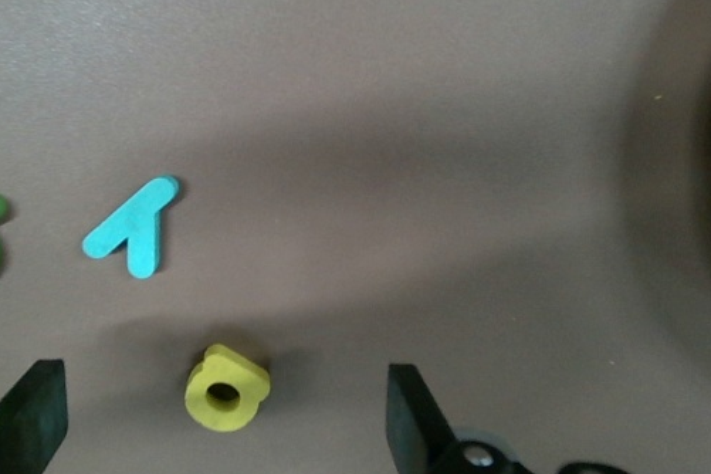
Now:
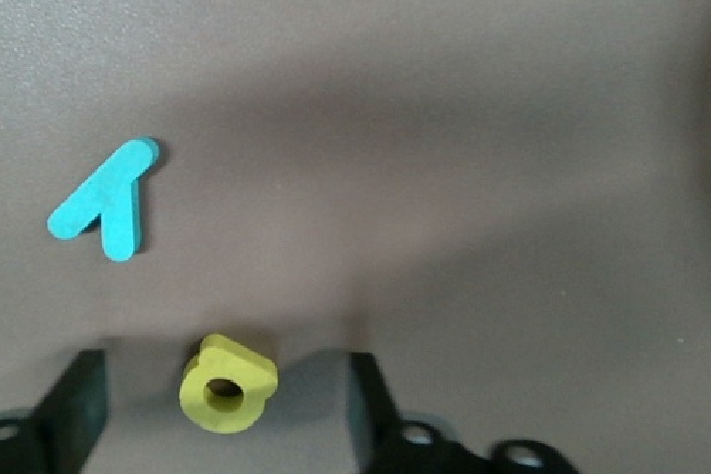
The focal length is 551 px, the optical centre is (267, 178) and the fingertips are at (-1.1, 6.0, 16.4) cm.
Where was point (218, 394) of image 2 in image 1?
[218, 397]
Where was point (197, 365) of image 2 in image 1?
[202, 370]
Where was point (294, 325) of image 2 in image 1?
[286, 338]
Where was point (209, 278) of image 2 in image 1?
[215, 295]
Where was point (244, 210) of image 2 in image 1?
[248, 239]
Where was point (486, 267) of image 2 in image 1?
[450, 293]
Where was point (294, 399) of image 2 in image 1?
[283, 402]
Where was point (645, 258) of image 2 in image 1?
[581, 291]
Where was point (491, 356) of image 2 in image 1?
[454, 370]
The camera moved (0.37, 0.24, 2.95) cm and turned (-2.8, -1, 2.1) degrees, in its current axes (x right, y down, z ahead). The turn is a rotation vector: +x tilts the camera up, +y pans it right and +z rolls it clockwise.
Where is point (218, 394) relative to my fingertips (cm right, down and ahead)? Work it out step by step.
Same point in image 1: (218, 397)
Lens distortion: small
With the camera's turn undone = (218, 397) rotated by (2.8, 1, -2.1) degrees = (236, 368)
Disparity in y = 368 - 394 = -26 px
Pixels from centre = 368 - 178 = 190 px
Depth = (focal length * move down - pixels from centre * move ahead) / disparity = (551 * 0.24 - 190 * 2.95) / (-26) = (132.24 - 560.5) / (-26) = -428.26 / (-26) = 16.5 cm
Right of the camera = (x - centre x) * depth / focal length = (218 - 267) * 16.5 / 551 = -1.5 cm
Down from the camera = (y - centre y) * depth / focal length = (394 - 178) * 16.5 / 551 = 6.5 cm
Offset = (right, down, depth) - fingertips = (-1.5, 6.5, 16.5) - (-1.1, 6.0, 16.4) = (-0.4, 0.5, 0.1) cm
Would the fingertips close on that exact spot? yes
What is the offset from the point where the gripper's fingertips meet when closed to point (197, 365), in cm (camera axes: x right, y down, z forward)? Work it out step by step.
Same point in image 1: (202, 370)
Lens distortion: small
With the camera's turn undone = (202, 370) rotated by (2.8, 1, -2.1) degrees = (219, 342)
Disparity in y = 342 - 365 = -23 px
Pixels from centre = 342 - 178 = 164 px
Depth = (focal length * move down - pixels from centre * move ahead) / disparity = (551 * 0.24 - 164 * 2.95) / (-23) = (132.24 - 483.8) / (-23) = -351.56 / (-23) = 15.3 cm
Right of the camera = (x - centre x) * depth / focal length = (197 - 267) * 15.3 / 551 = -1.9 cm
Down from the camera = (y - centre y) * depth / focal length = (365 - 178) * 15.3 / 551 = 5.2 cm
Offset = (right, down, depth) - fingertips = (-1.9, 5.2, 15.3) - (-1.1, 6.0, 16.4) = (-0.8, -0.8, -1.1) cm
Would the fingertips close on that exact spot? yes
